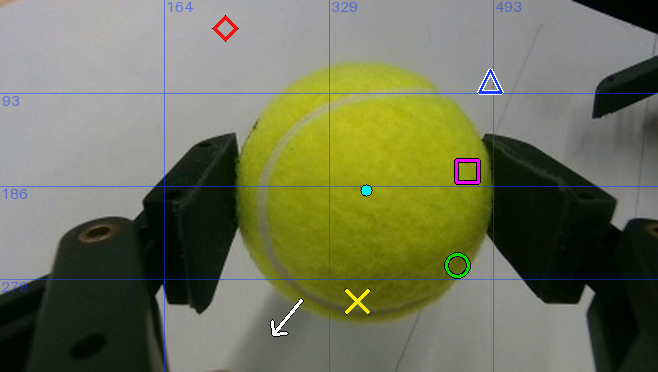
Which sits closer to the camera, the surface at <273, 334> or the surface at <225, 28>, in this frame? It's the surface at <273, 334>.
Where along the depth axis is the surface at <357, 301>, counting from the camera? Maybe 0.086 metres.
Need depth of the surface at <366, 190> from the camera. Looks like 0.078 metres.
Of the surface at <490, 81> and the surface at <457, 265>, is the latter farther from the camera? no
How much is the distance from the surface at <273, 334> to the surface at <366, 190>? Roughly 0.097 metres.
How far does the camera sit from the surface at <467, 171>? It's roughly 0.085 metres from the lens.
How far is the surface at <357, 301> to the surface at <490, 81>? Estimated: 0.225 metres.
